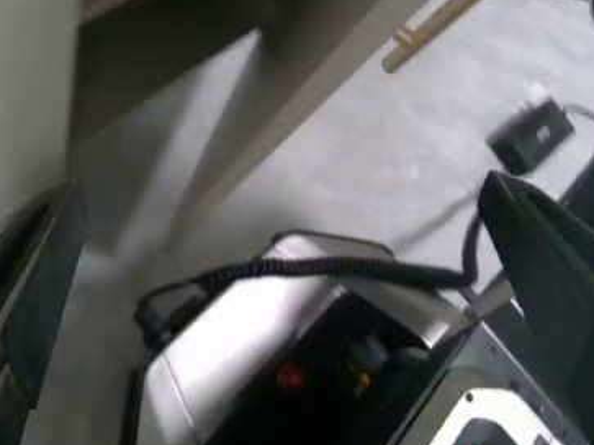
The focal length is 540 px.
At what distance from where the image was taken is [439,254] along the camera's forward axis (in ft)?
3.357

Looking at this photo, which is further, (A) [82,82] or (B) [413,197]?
(B) [413,197]

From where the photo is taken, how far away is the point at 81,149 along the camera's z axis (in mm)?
771

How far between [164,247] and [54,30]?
1.562ft

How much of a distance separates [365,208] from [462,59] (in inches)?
15.68

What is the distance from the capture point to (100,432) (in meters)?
0.705

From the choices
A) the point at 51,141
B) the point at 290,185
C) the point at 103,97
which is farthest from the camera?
the point at 290,185

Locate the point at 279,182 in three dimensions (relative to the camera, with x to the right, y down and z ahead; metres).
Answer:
(-0.032, -0.069, 0.907)

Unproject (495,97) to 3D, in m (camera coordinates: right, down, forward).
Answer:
(0.402, -0.256, 1.123)

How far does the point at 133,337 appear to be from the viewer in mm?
757

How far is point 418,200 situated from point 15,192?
0.702 metres

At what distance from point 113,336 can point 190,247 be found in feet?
0.570

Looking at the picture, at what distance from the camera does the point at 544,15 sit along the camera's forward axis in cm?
121.2

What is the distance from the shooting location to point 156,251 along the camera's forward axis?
2.600 feet

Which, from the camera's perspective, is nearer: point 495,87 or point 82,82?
point 82,82

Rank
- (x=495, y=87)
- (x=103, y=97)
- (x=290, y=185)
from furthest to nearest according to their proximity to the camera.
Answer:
1. (x=495, y=87)
2. (x=290, y=185)
3. (x=103, y=97)

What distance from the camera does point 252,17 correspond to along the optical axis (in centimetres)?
78.5

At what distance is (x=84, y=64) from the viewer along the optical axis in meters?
0.667

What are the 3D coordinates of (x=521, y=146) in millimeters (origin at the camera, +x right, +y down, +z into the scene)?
(429, -147, 1063)

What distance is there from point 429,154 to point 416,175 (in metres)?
0.053

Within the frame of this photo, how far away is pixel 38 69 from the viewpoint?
385 mm

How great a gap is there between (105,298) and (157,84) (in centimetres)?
31.2

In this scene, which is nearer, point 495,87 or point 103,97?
point 103,97
